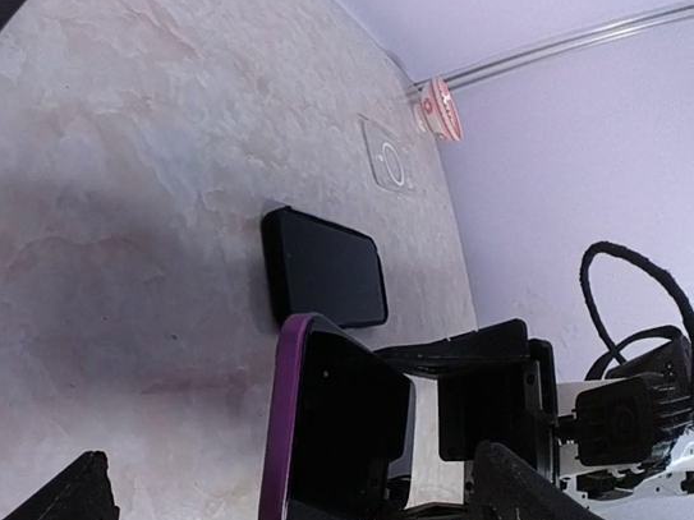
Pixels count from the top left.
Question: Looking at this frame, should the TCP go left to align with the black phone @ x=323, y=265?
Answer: No

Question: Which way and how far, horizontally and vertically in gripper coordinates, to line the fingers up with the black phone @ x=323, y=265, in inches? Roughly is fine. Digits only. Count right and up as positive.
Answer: (1, -2)

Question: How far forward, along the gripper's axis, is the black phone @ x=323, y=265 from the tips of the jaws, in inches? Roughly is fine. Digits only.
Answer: 8

